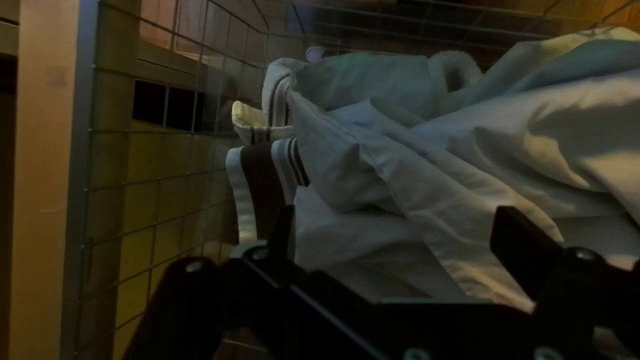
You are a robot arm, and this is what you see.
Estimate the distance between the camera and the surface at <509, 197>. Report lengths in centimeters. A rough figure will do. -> It's roughly 21 cm from the lens.
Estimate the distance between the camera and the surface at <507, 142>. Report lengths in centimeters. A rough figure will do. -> It's roughly 20 cm from the lens.
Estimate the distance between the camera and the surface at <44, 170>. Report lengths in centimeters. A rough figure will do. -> It's roughly 20 cm from the lens.
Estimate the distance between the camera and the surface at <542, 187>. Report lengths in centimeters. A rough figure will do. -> It's roughly 22 cm from the lens.
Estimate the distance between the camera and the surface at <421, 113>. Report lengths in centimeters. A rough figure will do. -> It's roughly 23 cm from the lens.
